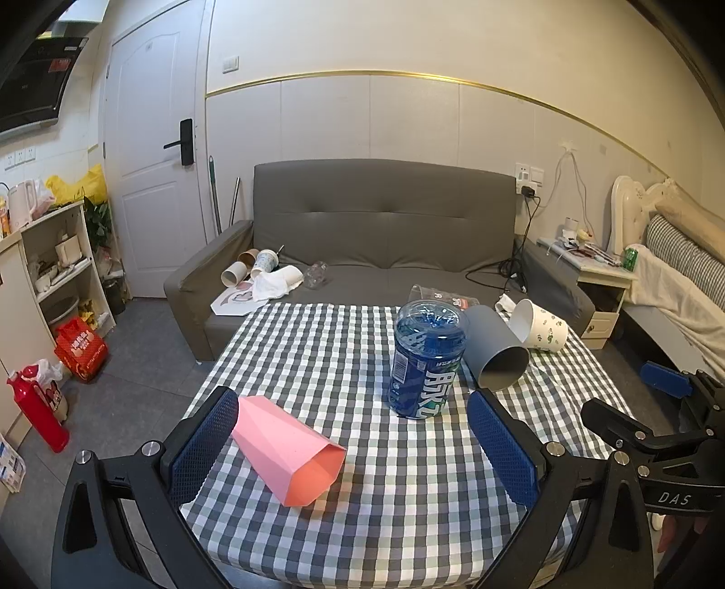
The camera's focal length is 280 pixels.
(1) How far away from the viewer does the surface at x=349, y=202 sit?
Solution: 108.1 centimetres.
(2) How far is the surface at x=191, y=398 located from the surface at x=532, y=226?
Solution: 172.1 centimetres.
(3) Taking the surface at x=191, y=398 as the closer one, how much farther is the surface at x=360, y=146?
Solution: 15.6 centimetres.
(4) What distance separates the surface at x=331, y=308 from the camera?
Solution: 46.0 centimetres.
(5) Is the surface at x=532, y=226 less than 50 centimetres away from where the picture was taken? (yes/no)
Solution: No.
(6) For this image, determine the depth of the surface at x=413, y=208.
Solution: 106.7 centimetres.
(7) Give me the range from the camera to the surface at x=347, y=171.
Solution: 103.9 centimetres.
